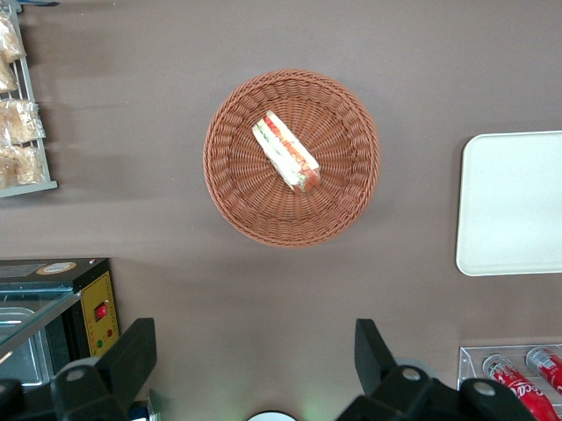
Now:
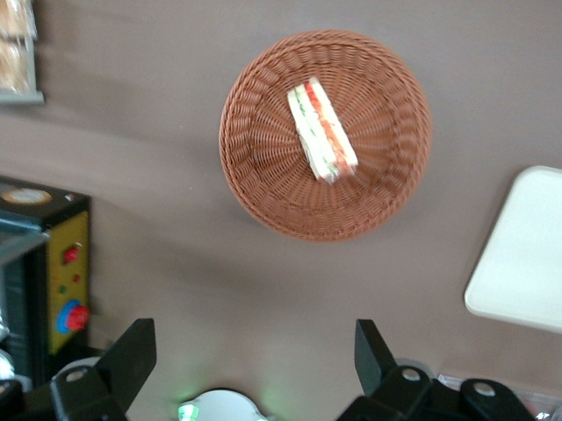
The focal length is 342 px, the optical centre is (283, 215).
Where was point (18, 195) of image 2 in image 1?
[50, 268]
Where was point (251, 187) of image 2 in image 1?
[242, 213]
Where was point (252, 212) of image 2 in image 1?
[247, 234]
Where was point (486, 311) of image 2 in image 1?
[482, 273]
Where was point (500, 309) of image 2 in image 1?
[493, 267]
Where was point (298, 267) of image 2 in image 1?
[301, 275]
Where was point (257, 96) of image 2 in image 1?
[228, 137]
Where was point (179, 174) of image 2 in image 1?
[180, 219]
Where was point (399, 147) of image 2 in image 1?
[356, 148]
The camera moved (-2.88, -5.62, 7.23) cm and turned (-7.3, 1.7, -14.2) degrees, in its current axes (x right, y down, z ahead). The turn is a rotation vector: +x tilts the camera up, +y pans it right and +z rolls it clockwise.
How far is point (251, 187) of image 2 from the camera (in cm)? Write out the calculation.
Same point in image 1: (242, 213)
Lens distortion: small
Corrected for the turn = (242, 213) rotated by (7.3, -1.7, 14.2) degrees = (238, 158)
Parallax in y = 158 - 187 = -29 px
Pixels from centre = 158 - 215 = -57 px
Depth = (focal length × move down - pixels from centre × move ahead) / parallax = (342 × (-5.62) - (-57) × 7.23) / (-29) = (-1922.04 - (-412.11)) / (-29) = -1509.93 / (-29) = 52.1 cm
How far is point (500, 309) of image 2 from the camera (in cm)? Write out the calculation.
Same point in image 1: (493, 267)
Lens distortion: small
Corrected for the turn = (493, 267) rotated by (7.3, -1.7, 14.2) degrees = (462, 270)
Parallax in y = 270 - 309 = -39 px
Pixels from centre = 270 - 215 = 55 px
Depth = (focal length × move down - pixels from centre × move ahead) / parallax = (342 × (-5.62) - 55 × 7.23) / (-39) = (-1922.04 - 397.65) / (-39) = -2319.69 / (-39) = 59.5 cm
